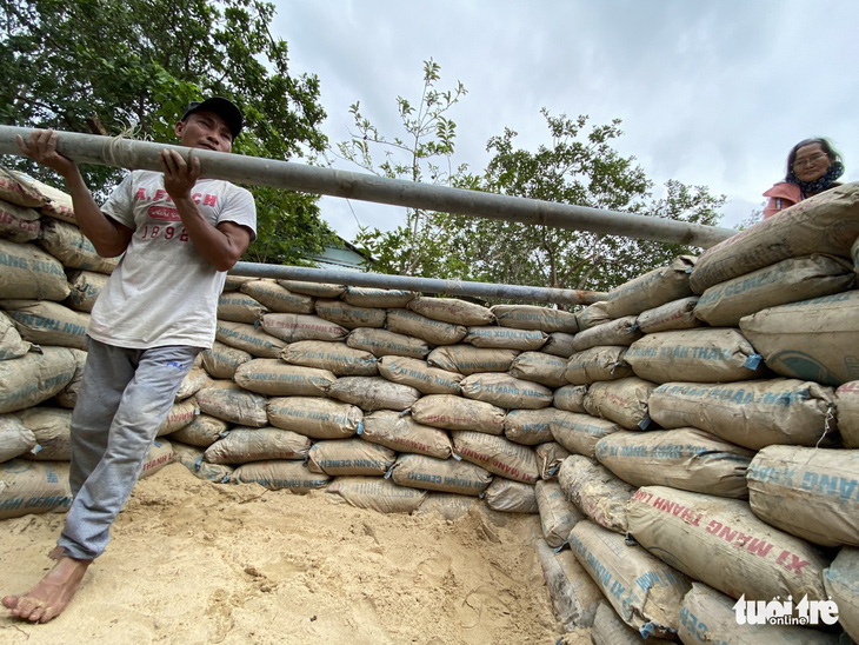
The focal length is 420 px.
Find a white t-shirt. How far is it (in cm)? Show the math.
Location: (164, 265)
Opposite edges: (135, 347), (199, 180)
Size in pixels = √((199 − 135)² + (347 − 180)²) = 179 px
Actual size ≈ 64.7 cm
Depth = focal length × actual size ÷ size in pixels = 420 × 64.7 ÷ 179 = 151.8 cm
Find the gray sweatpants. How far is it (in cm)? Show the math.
Location: (115, 433)
Opposite edges: (73, 556), (151, 348)
Size in pixels = √((151 − 73)² + (556 − 348)²) = 222 px
Actual size ≈ 73.4 cm
Depth = focal length × actual size ÷ size in pixels = 420 × 73.4 ÷ 222 = 138.9 cm
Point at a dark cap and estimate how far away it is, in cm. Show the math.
Location: (220, 111)
Opposite edges: (188, 104), (244, 120)
Size in pixels = √((244 − 188)² + (120 − 104)²) = 58 px
Actual size ≈ 23.4 cm
Depth = focal length × actual size ÷ size in pixels = 420 × 23.4 ÷ 58 = 169.4 cm
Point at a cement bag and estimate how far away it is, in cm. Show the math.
Location: (725, 545)
Opposite edges: (628, 505), (821, 585)
Size in pixels = √((821 − 628)² + (585 − 505)²) = 209 px
Actual size ≈ 57.4 cm
Depth = focal length × actual size ÷ size in pixels = 420 × 57.4 ÷ 209 = 115.3 cm
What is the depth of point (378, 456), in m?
2.296
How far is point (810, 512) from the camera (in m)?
1.015
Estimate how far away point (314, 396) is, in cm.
243.6
